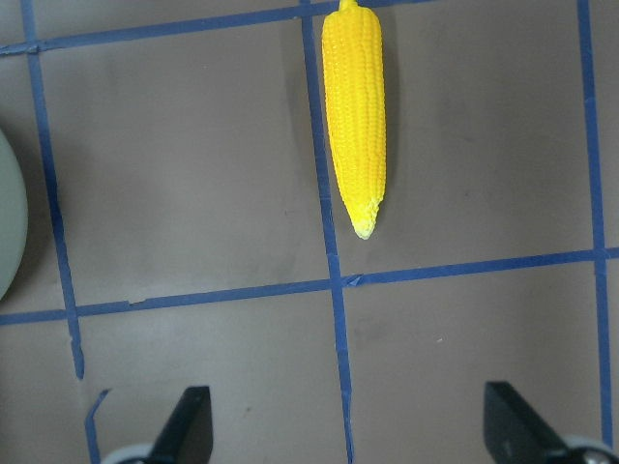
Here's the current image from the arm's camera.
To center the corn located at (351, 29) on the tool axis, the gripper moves 1.6 centimetres right and 19.3 centimetres up.
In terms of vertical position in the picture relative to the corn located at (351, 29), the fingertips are further down.
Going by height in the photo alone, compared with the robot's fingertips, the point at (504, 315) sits higher.
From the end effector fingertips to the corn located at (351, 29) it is 27.8 centimetres.
